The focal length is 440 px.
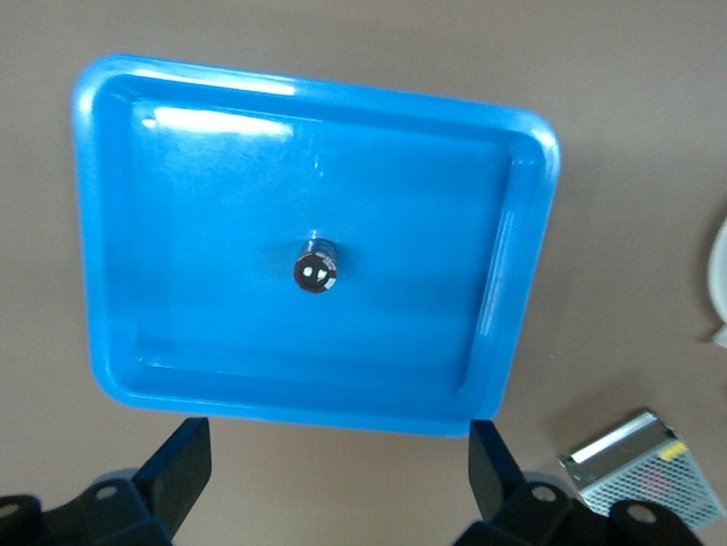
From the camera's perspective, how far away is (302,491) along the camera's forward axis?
0.423 metres

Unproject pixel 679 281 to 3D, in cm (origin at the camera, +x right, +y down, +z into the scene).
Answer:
(26.7, 0.3, 37.3)

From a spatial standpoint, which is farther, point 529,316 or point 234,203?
point 529,316

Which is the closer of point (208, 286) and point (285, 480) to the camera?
point (208, 286)

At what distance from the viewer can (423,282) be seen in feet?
1.189

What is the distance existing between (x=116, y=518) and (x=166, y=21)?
315 millimetres

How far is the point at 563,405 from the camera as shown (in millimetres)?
407

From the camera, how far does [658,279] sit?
1.220 ft

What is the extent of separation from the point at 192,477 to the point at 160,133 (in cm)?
26.5

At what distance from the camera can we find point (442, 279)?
0.362 meters

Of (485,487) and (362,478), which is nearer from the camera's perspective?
(485,487)

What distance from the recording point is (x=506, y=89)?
1.052 ft

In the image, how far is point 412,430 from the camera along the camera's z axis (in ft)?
1.219

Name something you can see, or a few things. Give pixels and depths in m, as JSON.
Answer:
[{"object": "tray", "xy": [285, 413], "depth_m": 0.363}]

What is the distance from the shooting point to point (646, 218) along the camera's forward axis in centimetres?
35.5

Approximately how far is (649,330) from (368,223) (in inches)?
10.52

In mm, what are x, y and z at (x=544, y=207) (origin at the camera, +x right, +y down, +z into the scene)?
(129, -51, 319)

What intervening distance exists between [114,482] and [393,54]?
11.89 inches
